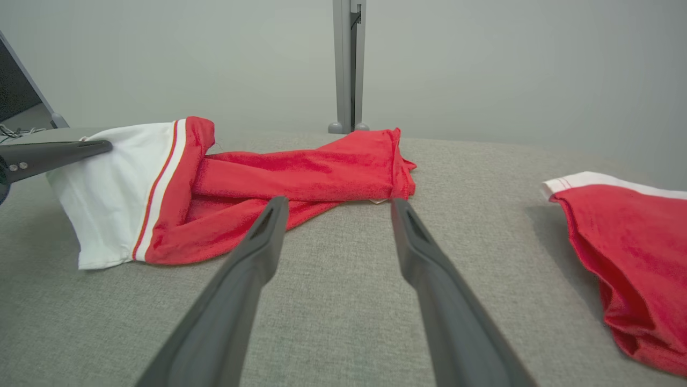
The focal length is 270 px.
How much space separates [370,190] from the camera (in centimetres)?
25.5

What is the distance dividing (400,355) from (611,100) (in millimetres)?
724

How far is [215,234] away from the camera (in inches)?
8.59

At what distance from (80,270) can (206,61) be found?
607 millimetres

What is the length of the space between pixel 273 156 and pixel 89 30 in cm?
79.9

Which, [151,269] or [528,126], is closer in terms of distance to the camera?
[151,269]

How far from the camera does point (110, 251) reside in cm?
21.5

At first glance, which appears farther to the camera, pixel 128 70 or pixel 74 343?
pixel 128 70

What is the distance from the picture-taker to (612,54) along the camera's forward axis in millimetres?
491

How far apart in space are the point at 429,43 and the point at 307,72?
282mm

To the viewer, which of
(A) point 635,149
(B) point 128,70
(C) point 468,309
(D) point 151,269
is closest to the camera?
(C) point 468,309

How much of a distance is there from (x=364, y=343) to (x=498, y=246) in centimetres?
14.0

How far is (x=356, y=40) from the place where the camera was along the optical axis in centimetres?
57.1

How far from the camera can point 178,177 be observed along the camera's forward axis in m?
0.235

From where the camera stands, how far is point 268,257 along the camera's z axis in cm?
8.2

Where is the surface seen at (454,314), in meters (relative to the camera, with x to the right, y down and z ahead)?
(0.027, 0.031, 0.064)

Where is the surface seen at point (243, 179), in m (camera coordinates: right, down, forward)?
(-0.097, -0.010, 0.255)

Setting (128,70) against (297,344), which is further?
(128,70)

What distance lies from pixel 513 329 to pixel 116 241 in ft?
1.032

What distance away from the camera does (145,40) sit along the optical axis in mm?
646

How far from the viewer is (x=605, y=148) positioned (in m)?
0.600

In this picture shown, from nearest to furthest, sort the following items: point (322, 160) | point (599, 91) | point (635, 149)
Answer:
1. point (322, 160)
2. point (599, 91)
3. point (635, 149)

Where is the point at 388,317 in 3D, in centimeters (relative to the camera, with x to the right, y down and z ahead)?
(3.1, 8.7, 17.7)
